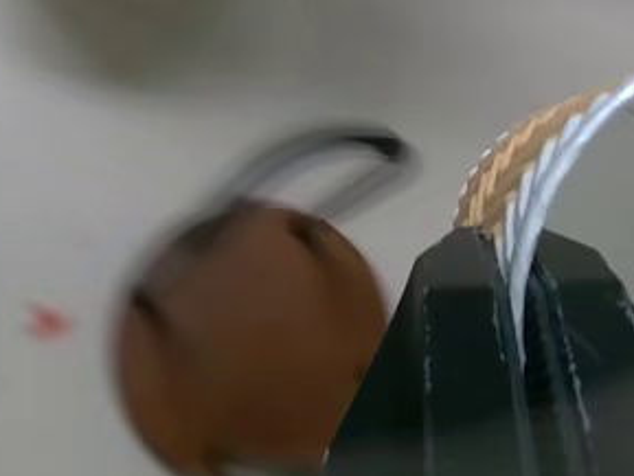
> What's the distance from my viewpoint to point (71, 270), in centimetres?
Around 31.4 cm
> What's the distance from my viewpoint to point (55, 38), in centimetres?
Around 32.9 cm
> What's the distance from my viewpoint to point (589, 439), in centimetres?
Around 6.3 cm
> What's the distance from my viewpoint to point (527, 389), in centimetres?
Around 7.2 cm
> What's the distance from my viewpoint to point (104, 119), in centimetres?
Around 32.8 cm
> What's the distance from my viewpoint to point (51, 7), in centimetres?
Around 33.1 cm
